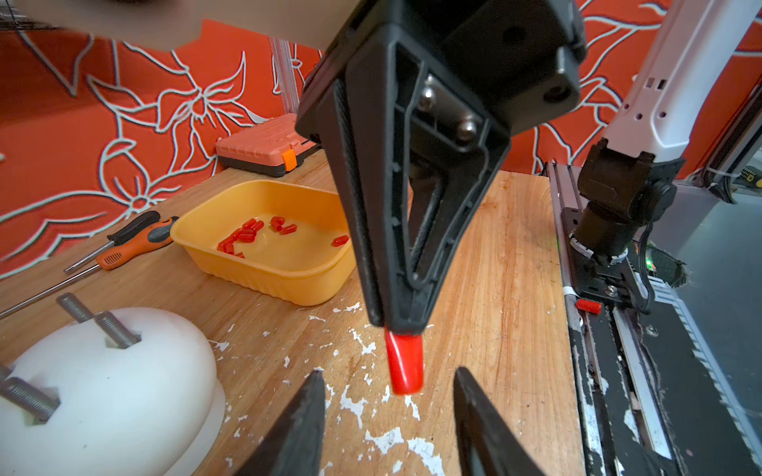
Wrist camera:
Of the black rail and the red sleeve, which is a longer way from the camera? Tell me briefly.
The black rail is the farther one.
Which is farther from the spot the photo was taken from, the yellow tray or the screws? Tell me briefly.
I think the yellow tray.
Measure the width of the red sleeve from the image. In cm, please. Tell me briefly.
The red sleeve: about 1.2 cm.
